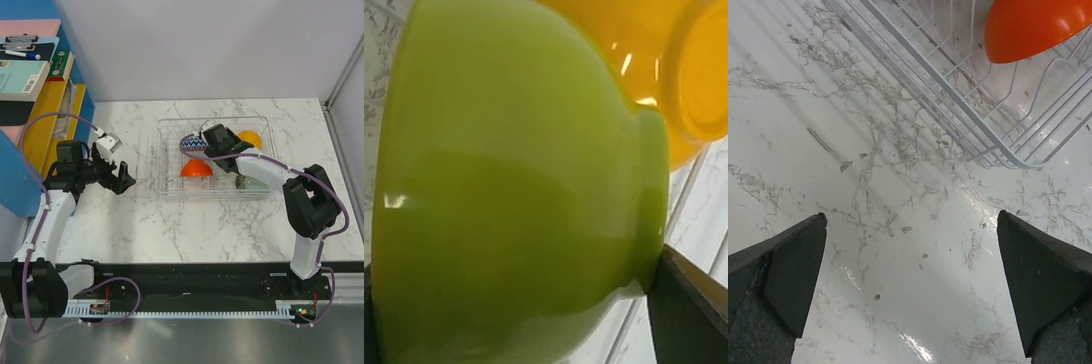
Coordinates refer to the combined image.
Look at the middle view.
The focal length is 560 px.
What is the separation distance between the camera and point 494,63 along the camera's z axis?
0.111m

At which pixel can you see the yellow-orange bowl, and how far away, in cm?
[674, 35], 18.7 cm

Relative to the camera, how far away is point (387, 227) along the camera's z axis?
0.334 ft

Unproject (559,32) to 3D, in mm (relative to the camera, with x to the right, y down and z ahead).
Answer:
(3, -34, 126)

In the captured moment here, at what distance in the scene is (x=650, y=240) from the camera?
132 millimetres

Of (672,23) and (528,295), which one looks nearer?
(528,295)

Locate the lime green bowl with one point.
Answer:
(497, 162)

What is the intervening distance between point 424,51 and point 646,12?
0.102 meters

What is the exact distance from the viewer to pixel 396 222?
10.2 cm

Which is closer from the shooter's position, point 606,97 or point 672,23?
point 606,97

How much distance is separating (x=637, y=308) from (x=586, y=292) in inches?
9.18

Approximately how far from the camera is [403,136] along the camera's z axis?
102mm

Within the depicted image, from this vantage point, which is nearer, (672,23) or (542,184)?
(542,184)

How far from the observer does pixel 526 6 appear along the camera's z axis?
128 millimetres

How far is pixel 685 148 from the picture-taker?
21.2cm

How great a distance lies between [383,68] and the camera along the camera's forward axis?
20.4 centimetres

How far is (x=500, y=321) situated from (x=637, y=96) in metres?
0.104

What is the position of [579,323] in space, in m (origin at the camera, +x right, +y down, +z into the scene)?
(0.007, 0.031, 0.122)
